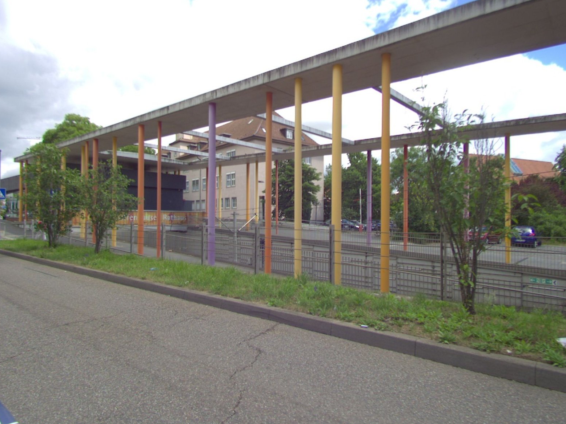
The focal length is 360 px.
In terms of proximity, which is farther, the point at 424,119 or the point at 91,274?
the point at 91,274

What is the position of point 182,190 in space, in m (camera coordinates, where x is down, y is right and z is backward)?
(-2.13, -10.11, -36.19)

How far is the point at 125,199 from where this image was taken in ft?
37.5

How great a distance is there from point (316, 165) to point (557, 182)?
30637mm

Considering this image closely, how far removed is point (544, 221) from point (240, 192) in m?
35.2

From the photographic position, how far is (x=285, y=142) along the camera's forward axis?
174 ft

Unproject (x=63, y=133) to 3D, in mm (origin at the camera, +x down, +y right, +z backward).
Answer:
(-12664, -36074, -58290)

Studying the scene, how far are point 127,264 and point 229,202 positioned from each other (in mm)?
44418

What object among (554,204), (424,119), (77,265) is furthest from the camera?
(554,204)

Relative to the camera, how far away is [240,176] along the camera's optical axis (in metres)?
52.2

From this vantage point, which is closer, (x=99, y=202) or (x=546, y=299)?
(x=99, y=202)

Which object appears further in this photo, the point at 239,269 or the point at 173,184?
the point at 173,184

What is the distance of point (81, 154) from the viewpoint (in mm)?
26926

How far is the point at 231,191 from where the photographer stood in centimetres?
5394

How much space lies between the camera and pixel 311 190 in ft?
128

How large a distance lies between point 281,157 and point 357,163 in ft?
108

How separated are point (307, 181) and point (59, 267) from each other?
31515mm

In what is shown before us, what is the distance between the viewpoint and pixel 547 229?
30311mm

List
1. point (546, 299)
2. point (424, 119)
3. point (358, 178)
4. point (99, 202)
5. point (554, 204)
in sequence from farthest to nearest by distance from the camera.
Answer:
point (358, 178) → point (554, 204) → point (546, 299) → point (99, 202) → point (424, 119)

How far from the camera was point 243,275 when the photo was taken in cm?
1449

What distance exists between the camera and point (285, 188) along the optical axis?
39.8 metres

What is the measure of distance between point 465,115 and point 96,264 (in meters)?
9.26

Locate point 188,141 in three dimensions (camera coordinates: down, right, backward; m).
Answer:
(-13.43, -18.42, -69.65)
